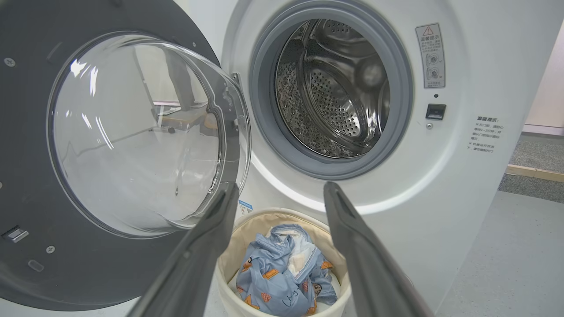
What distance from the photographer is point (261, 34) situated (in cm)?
42.6

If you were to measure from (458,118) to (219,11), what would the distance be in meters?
0.46

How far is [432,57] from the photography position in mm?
285

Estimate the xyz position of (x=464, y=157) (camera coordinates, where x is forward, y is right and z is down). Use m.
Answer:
(0.296, 0.258, 0.000)

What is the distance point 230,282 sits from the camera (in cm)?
49.3

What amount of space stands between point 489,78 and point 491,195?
0.17m

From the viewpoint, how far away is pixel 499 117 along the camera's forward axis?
256 millimetres

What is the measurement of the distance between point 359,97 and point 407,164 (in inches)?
16.01

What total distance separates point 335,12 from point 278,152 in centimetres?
31.4

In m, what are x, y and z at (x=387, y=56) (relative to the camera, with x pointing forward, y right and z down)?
(0.315, 0.157, -0.149)

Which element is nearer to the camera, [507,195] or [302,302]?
[302,302]

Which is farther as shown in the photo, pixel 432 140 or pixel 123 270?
pixel 432 140

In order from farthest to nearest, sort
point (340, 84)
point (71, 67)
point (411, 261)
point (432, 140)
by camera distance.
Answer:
point (340, 84), point (411, 261), point (432, 140), point (71, 67)

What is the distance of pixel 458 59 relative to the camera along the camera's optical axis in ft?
0.86

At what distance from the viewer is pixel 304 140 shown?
603 mm

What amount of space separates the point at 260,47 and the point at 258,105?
12.5cm

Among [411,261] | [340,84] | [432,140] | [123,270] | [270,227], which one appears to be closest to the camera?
[123,270]

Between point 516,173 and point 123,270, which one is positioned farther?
point 516,173

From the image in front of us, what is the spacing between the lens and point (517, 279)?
52.9cm

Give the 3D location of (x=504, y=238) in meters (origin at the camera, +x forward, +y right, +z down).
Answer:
(0.647, 0.704, 0.254)

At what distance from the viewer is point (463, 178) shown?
12.15 inches

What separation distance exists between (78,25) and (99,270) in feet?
0.91

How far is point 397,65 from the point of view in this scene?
312mm
